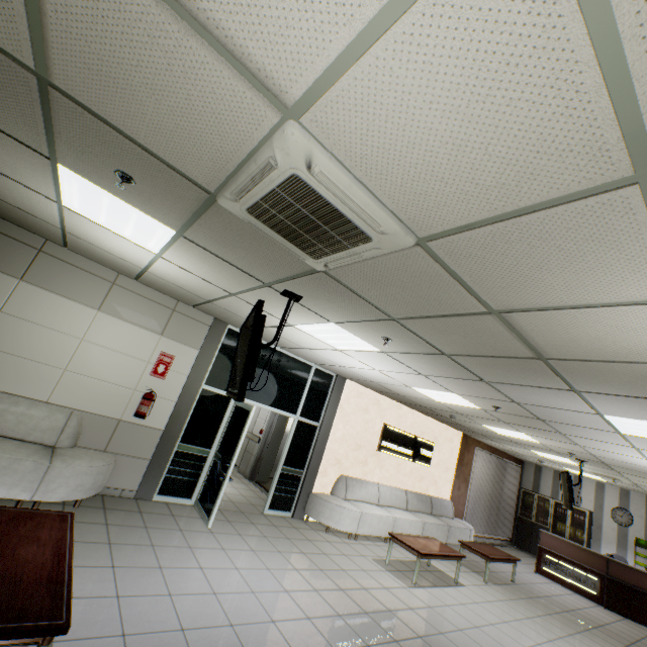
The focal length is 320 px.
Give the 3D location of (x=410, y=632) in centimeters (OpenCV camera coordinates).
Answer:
(112, 397, 416)

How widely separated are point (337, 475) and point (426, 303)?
6.43 m

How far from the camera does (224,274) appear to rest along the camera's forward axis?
3.71 m

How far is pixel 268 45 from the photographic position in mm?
1186

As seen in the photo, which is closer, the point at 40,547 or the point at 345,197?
the point at 345,197

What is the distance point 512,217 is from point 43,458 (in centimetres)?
555

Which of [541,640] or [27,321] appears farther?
[541,640]

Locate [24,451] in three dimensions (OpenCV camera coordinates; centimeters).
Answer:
(-372, 159, 402)

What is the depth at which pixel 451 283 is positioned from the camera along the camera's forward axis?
2.32 m

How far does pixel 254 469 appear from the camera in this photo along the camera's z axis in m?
9.11

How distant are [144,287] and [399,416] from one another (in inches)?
286

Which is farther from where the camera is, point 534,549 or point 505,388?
point 534,549

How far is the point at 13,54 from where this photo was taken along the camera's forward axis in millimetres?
1617

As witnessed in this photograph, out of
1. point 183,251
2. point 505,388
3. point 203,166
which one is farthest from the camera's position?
point 505,388

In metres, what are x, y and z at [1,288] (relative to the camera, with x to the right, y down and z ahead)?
(-4.47, -0.48, 4.49)

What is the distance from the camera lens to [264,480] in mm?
9250

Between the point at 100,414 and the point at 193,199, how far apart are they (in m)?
4.43

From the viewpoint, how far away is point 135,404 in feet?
17.7

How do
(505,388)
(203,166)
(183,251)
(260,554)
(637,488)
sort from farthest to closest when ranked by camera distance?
1. (637,488)
2. (260,554)
3. (505,388)
4. (183,251)
5. (203,166)

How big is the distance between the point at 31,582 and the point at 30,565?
0.20 m

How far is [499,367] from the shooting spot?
12.0ft

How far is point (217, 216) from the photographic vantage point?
250cm

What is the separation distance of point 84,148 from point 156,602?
4030mm
